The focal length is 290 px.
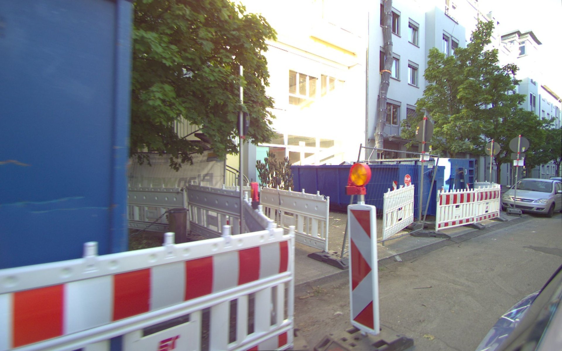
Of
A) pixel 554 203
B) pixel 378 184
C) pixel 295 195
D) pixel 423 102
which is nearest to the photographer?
pixel 295 195

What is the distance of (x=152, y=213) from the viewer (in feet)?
21.7

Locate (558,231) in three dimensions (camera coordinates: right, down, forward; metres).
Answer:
(7.56, 1.54, 7.81)

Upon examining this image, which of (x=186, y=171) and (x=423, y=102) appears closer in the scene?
(x=186, y=171)

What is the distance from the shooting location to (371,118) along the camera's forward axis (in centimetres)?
1745

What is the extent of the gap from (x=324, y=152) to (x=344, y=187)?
8.47 m

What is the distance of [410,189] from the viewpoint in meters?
7.38

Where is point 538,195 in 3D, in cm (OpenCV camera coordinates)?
(1018, 87, 1131)

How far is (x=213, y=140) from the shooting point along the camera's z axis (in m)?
4.84

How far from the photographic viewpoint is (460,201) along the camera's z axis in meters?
7.80

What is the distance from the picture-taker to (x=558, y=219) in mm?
10101

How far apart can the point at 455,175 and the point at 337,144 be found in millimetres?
7626

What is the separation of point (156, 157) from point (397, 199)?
5.77 meters

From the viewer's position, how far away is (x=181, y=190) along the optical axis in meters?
6.16

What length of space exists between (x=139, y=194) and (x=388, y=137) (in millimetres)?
15215

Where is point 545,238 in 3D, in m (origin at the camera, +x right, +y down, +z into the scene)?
(6.49, 1.54, 7.04)

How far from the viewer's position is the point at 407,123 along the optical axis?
1989 cm

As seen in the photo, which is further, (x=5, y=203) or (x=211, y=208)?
(x=211, y=208)

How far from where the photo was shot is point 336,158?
1812 centimetres

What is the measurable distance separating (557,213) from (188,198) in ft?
47.3

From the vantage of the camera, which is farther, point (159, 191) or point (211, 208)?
point (159, 191)

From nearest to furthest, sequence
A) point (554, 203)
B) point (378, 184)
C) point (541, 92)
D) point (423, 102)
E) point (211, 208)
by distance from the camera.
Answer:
point (211, 208) → point (378, 184) → point (554, 203) → point (423, 102) → point (541, 92)

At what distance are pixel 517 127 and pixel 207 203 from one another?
2066 centimetres
